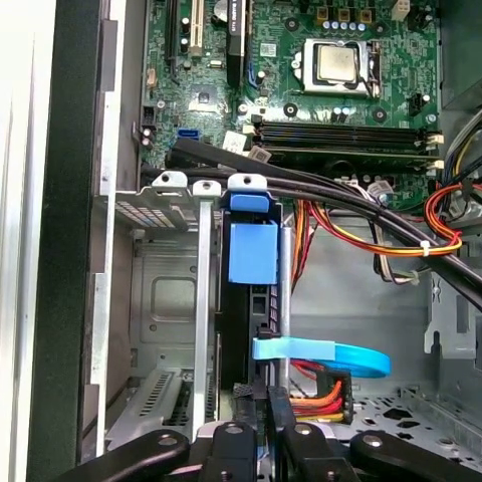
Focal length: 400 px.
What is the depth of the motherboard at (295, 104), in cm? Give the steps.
True span: about 24.6 cm
Endpoints: (143, 104), (437, 104)
Apparent span = 437 - 143 = 294 px
Distance = focal length * true span / apparent span = 400 * 24.6 / 294 = 33.5 cm
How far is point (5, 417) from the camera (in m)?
0.32
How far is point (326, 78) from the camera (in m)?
0.32
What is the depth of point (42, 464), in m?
0.15
